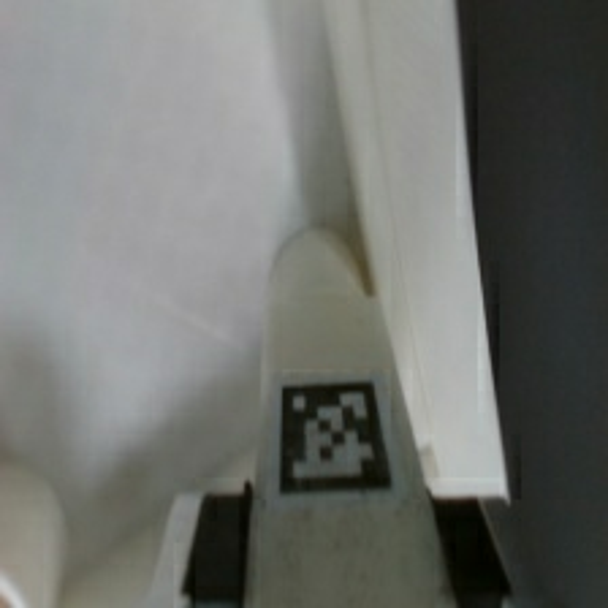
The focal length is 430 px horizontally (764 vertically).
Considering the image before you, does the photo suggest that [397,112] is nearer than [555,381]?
Yes

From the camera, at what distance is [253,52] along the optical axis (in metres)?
0.12

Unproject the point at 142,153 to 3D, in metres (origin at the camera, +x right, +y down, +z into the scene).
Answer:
(-0.049, -0.024, 0.127)

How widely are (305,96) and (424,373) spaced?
0.191 ft

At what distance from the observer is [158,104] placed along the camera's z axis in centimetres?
12.5

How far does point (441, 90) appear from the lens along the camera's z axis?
0.11m

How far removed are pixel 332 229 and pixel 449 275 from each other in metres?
0.04

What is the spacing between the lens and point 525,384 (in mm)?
164

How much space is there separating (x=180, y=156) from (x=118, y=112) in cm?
1.8

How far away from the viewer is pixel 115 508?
15.5 centimetres

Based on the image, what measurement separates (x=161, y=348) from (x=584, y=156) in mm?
146

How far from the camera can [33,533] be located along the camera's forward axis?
0.473 feet

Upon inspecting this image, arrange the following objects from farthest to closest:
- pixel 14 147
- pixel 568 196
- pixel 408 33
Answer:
1. pixel 568 196
2. pixel 14 147
3. pixel 408 33

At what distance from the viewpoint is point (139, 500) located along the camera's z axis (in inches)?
6.08

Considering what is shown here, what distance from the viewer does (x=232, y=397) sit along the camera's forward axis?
0.486ft

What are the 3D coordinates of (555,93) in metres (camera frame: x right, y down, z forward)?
(0.079, -0.037, 0.138)

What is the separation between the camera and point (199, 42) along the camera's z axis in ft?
0.40

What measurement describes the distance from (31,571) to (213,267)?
0.08 m

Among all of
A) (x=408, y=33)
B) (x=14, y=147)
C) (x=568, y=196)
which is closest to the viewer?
(x=408, y=33)

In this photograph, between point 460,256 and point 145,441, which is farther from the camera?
point 145,441

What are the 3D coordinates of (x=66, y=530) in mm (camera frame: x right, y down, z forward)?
(-87, 47, 155)

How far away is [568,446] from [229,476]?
0.13m

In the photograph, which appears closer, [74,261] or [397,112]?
[397,112]
